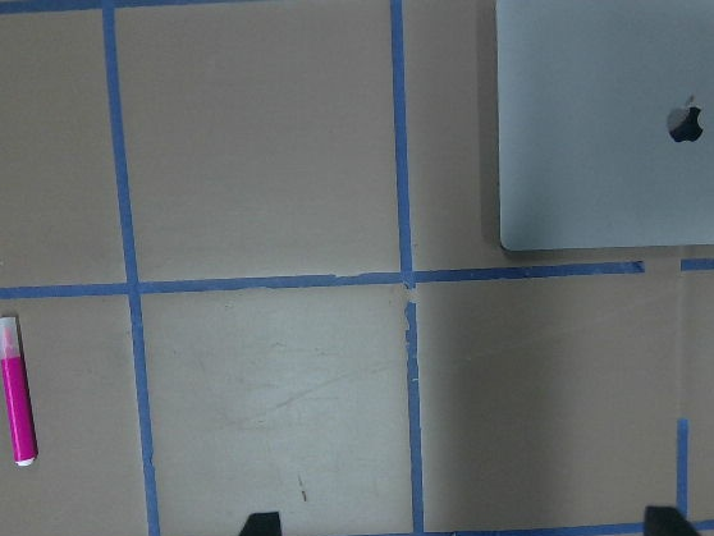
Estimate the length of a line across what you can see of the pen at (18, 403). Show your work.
Physical size ~ 13.3 cm
Endpoints: (5, 316), (27, 464)
Apparent size = sqrt((27 - 5)**2 + (464 - 316)**2) = 150 px
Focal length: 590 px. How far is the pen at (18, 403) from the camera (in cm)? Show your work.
Depth = focal length * physical size / apparent size = 590 * 13.3 / 150 = 52.3 cm
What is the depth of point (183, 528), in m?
0.542
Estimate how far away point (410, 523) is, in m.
0.542
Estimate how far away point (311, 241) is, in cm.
51.4
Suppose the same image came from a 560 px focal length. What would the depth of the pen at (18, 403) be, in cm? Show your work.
Depth = focal length * physical size / apparent size = 560 * 13.3 / 150 = 49.7 cm
